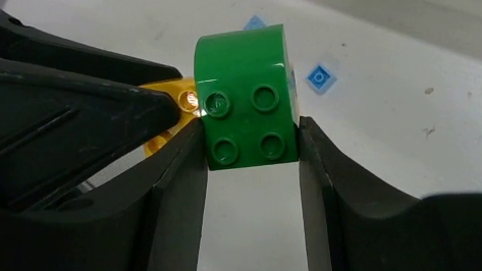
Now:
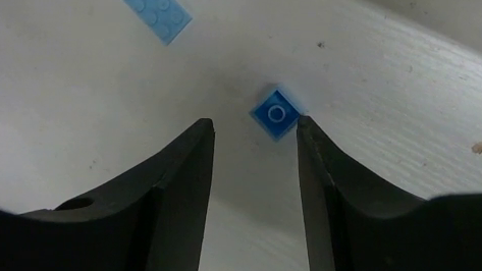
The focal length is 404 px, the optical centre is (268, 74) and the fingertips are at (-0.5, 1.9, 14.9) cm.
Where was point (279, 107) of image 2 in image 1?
[320, 74]
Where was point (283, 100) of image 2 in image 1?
[323, 71]
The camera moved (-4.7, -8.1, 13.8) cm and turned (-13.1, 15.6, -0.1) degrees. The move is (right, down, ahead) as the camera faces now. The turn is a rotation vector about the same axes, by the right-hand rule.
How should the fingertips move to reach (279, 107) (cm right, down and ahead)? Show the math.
Match in image 1: (320, 74)
Lens distortion: small
Without the rotation = (320, 74) rotated by (13.1, -15.6, 0.1) degrees = (209, -21)
Parallax in y = -21 - 107 = -128 px
Pixels from centre = -21 - 74 = -95 px
Depth = (focal length · move down - pixels from centre · move ahead) / parallax = (404 · (-8.1) - (-95) · 13.8) / (-128) = (-3272.4 - (-1311)) / (-128) = -1961.4 / (-128) = 15.3 cm
Right of the camera = (x - centre x) · depth / focal length = (279 - 268) · 15.3 / 404 = 0.4 cm
Down from the camera = (y - centre y) · depth / focal length = (107 - 74) · 15.3 / 404 = 1.2 cm
Offset = (right, down, depth) - fingertips = (0.4, 1.2, 15.3) - (-0.5, 1.9, 14.9) = (0.9, -0.7, 0.4) cm
Between the fingers? maybe
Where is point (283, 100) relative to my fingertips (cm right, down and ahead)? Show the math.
Match in image 1: (323, 71)
Lens distortion: small
Without the rotation = (323, 71) rotated by (13.1, -15.6, 0.1) degrees = (212, -24)
Parallax in y = -24 - 100 = -124 px
Pixels from centre = -24 - 74 = -98 px
Depth = (focal length · move down - pixels from centre · move ahead) / parallax = (404 · (-8.1) - (-98) · 13.8) / (-124) = (-3272.4 - (-1352.4)) / (-124) = -1920 / (-124) = 15.5 cm
Right of the camera = (x - centre x) · depth / focal length = (283 - 268) · 15.5 / 404 = 0.6 cm
Down from the camera = (y - centre y) · depth / focal length = (100 - 74) · 15.5 / 404 = 1.0 cm
Offset = (right, down, depth) - fingertips = (0.6, 1.0, 15.5) - (-0.5, 1.9, 14.9) = (1.1, -0.9, 0.6) cm
Between the fingers? maybe
